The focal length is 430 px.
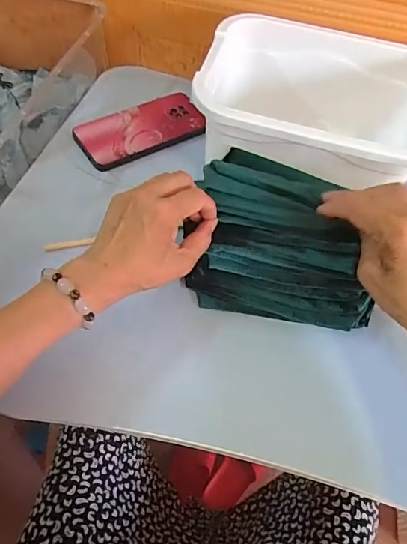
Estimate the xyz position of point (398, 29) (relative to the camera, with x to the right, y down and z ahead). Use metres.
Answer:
(0.222, -0.276, 0.494)

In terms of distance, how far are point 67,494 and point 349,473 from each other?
0.339 meters

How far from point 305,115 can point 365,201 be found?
0.270 meters

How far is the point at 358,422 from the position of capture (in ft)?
1.260

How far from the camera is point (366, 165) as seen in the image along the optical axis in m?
0.419

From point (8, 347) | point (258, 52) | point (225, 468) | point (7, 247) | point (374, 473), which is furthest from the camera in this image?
point (225, 468)

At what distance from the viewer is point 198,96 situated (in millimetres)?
415

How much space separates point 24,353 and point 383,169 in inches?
14.18

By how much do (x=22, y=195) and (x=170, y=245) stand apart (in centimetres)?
21.4

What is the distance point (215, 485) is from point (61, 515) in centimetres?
50.3

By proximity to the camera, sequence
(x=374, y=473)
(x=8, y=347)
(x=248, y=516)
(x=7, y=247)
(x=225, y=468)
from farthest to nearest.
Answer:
(x=225, y=468) → (x=248, y=516) → (x=7, y=247) → (x=374, y=473) → (x=8, y=347)

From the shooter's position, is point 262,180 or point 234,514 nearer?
point 262,180

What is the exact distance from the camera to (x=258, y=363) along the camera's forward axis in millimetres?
417

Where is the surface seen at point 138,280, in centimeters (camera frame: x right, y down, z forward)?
(-5.3, 0.7, 35.8)

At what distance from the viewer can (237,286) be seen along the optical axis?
412 millimetres

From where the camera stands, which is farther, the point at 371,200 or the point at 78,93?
the point at 78,93

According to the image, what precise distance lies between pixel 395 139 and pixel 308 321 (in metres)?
0.271

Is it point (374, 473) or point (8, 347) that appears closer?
point (8, 347)

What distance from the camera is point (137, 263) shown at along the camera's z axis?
350 mm

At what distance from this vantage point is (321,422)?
1.284ft

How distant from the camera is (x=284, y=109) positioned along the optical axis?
21.95 inches

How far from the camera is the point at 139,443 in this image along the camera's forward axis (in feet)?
2.135

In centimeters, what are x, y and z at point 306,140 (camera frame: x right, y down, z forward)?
(10.0, -12.7, 42.0)
